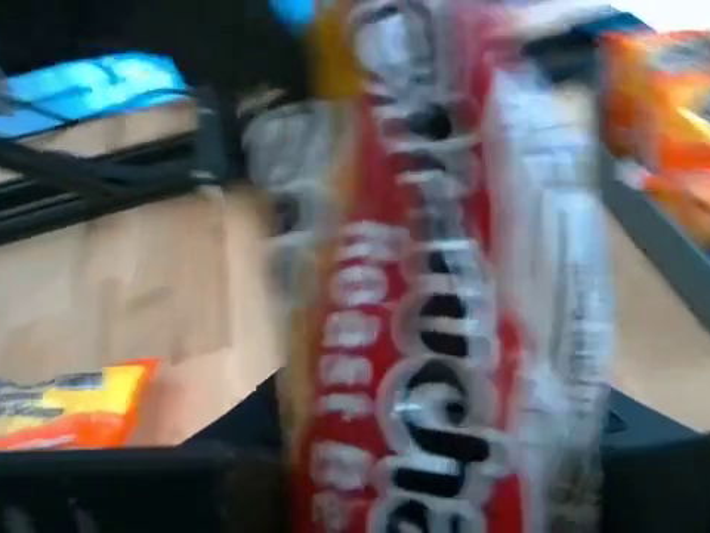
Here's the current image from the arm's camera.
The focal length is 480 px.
distant one of the spot at pixel (178, 96), the spot at pixel (585, 347): The spot at pixel (178, 96)
real distance the spot at pixel (194, 388) to the spot at pixel (663, 135): 320 mm
nearer to lens (the spot at pixel (621, 372) / the spot at pixel (406, 61)): The spot at pixel (406, 61)
the spot at pixel (663, 135) distance to camera: 265 mm
sensor-to-spot at pixel (701, 276) distance: 248 mm
depth of the spot at pixel (194, 388): 308 mm
dist the spot at pixel (178, 96) to the spot at pixel (621, 372): 528 mm
